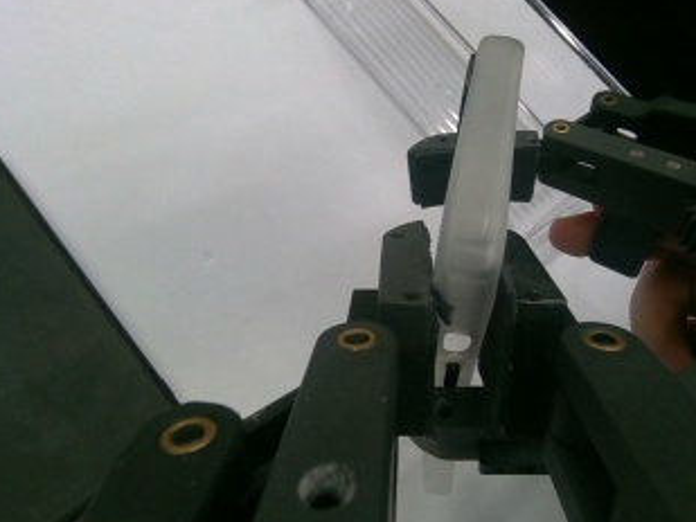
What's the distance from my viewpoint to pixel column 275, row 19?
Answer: 33.7 centimetres
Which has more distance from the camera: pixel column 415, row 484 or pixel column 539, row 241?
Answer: pixel column 539, row 241
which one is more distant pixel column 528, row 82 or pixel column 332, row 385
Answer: pixel column 528, row 82
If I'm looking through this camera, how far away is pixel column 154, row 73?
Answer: 28.9 centimetres
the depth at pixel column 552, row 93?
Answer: 40.0 centimetres
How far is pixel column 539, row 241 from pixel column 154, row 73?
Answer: 25.9 centimetres
